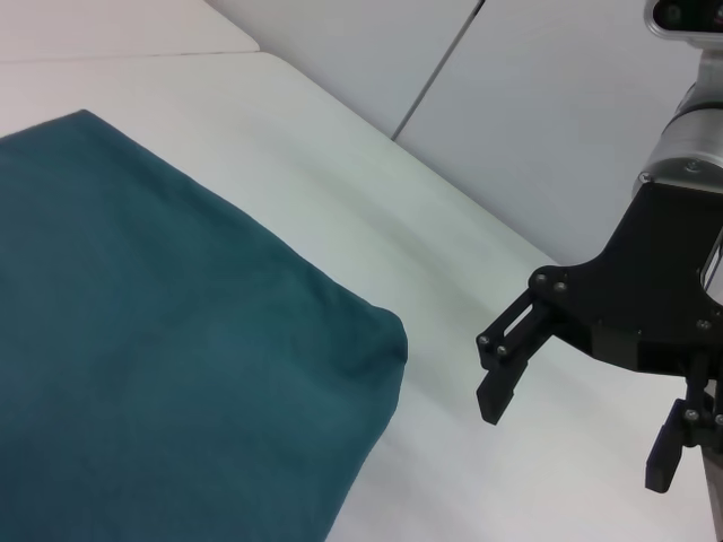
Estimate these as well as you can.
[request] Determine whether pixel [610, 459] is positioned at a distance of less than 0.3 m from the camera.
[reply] no
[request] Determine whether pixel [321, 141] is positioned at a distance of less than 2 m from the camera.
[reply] yes
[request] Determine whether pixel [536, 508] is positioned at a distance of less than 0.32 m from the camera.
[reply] no
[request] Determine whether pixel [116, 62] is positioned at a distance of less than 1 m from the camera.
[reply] yes
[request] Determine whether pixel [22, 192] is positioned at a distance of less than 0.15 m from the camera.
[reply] no
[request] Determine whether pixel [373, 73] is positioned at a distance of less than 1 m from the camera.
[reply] yes
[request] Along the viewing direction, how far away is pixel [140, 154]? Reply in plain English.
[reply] The camera is 0.464 m from pixel [140, 154].
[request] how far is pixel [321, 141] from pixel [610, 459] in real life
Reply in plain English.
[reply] 0.384 m
